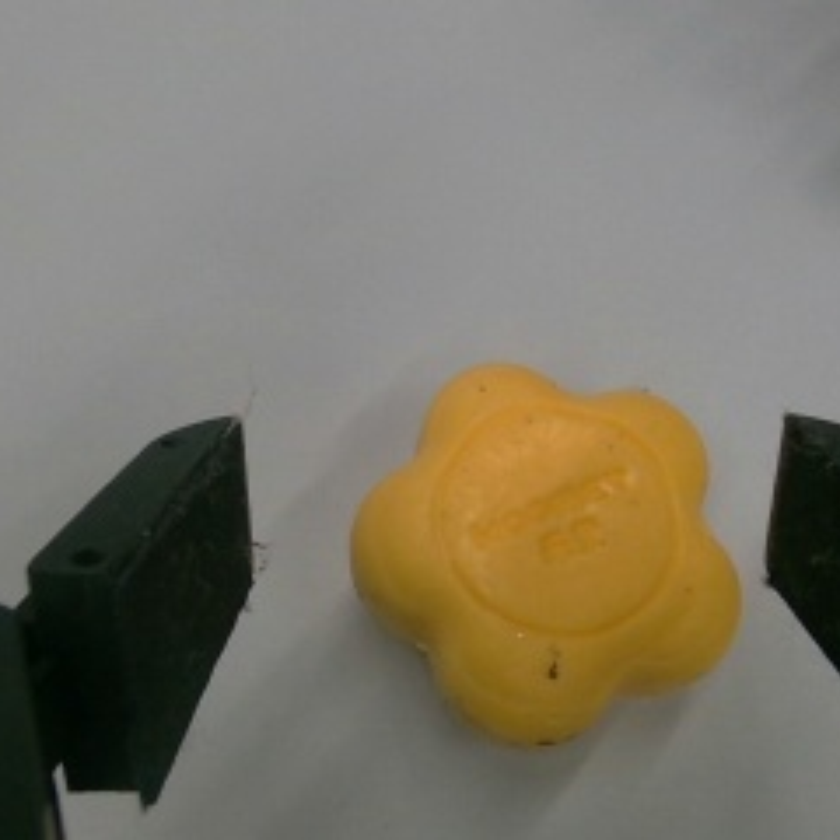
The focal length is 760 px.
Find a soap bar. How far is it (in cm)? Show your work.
Location: (540, 565)
Edge pixels: (383, 620), (704, 465)
Size in pixels = √((704 - 383)² + (620 - 465)²) = 356 px
Real size ≈ 6.0 cm
Depth = focal length · real size / size in pixels = 760 · 6.0 / 356 = 12.8 cm
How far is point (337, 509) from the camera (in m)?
0.16
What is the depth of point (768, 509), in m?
0.16
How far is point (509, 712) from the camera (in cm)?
11.2
